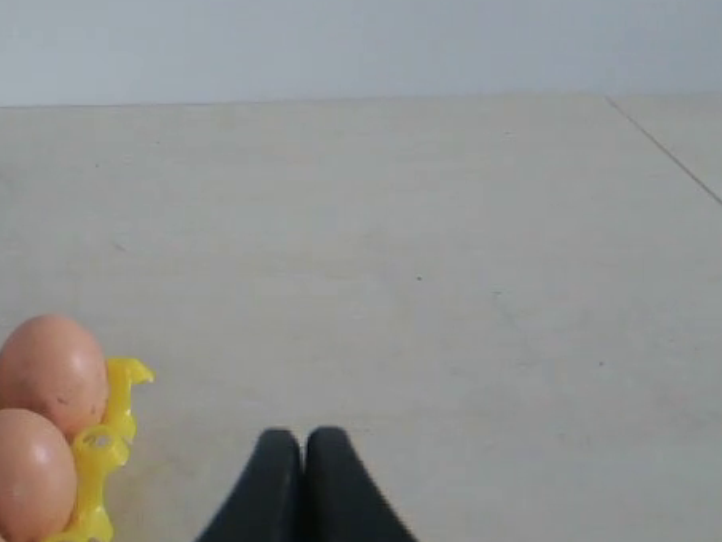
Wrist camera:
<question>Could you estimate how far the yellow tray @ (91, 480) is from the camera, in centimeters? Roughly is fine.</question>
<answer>~29cm</answer>
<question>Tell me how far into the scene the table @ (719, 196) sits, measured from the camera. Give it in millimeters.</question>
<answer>~567mm</answer>
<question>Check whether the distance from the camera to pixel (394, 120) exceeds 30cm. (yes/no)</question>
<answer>yes</answer>
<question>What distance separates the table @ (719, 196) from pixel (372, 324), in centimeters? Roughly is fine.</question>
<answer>~29cm</answer>
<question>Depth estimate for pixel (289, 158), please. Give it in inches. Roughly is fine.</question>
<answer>~23in</answer>
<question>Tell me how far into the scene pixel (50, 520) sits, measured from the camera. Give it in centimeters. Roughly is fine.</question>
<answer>~26cm</answer>
